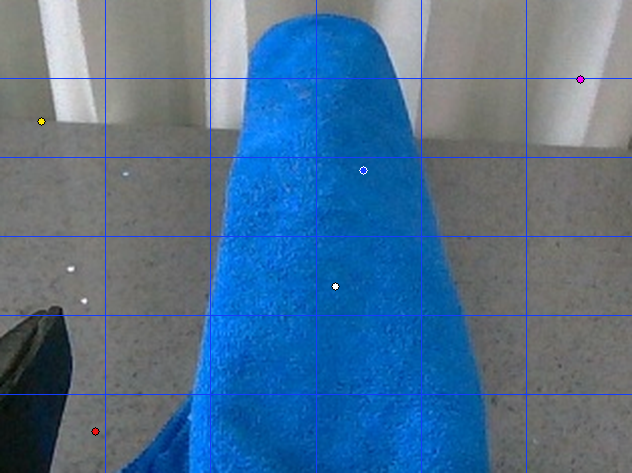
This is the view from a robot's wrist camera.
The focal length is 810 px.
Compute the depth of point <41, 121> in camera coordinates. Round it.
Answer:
Roughly 73 cm from the viewpoint.
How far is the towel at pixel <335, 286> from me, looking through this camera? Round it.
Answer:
That's 35 cm.
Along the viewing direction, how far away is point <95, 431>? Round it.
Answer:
It's 44 cm away.
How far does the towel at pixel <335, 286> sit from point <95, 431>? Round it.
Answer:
Roughly 17 cm.
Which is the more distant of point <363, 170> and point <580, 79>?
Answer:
Point <580, 79> is further away.
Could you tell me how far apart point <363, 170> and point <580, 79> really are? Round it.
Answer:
Around 36 cm, point to point.
